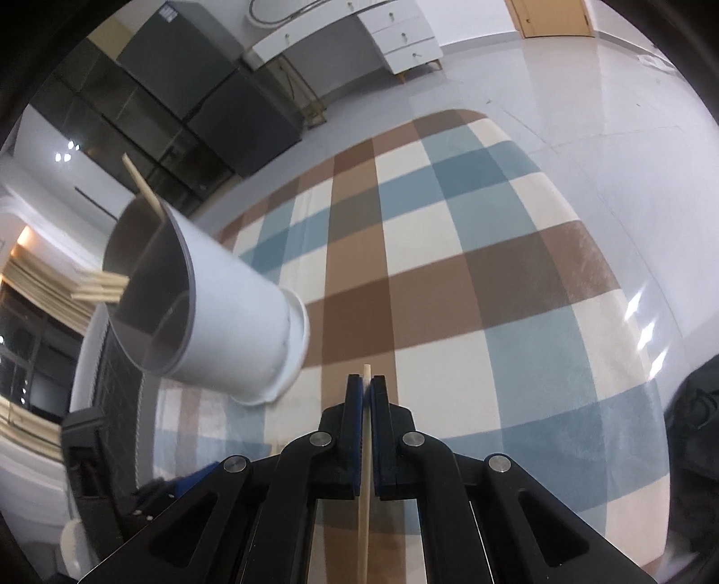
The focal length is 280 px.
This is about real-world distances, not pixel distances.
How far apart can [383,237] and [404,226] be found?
2.2 cm

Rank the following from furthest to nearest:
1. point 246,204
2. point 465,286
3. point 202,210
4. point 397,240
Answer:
point 202,210
point 246,204
point 397,240
point 465,286

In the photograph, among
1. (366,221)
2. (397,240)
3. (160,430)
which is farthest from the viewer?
(160,430)

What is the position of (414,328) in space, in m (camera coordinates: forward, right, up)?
(0.192, 0.034, -0.012)

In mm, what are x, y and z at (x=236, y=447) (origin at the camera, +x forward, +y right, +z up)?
(224, -126, -132)

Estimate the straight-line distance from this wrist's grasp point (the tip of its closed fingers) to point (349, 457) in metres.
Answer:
0.056

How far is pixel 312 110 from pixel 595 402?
7.180 ft

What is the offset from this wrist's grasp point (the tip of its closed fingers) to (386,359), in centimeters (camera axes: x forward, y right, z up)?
(6.4, 1.3, 0.3)

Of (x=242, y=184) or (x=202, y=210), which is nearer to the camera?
(x=242, y=184)

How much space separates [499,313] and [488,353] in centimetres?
2.8

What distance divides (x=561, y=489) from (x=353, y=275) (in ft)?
0.746

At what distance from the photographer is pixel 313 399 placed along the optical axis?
0.207m

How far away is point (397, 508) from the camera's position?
0.467 ft

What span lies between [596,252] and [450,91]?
53.36 inches

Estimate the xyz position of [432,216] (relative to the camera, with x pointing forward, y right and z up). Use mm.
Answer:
(229, 57, 84)

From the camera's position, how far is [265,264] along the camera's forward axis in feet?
1.059

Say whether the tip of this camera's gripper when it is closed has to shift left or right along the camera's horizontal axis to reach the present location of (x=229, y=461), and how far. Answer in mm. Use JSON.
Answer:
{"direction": "left", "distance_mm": 41}

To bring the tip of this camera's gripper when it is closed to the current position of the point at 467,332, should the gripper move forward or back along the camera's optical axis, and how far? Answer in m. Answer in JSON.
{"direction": "forward", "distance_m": 0.044}

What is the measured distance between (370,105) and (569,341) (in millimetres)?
1660

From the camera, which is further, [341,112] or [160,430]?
[341,112]

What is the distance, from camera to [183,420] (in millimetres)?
286

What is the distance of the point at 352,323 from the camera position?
22.0 centimetres

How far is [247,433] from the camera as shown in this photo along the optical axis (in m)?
0.225

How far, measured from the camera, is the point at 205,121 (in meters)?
1.150

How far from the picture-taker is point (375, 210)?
0.875 feet

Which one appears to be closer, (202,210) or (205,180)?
(205,180)

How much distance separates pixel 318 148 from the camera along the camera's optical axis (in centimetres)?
126.1
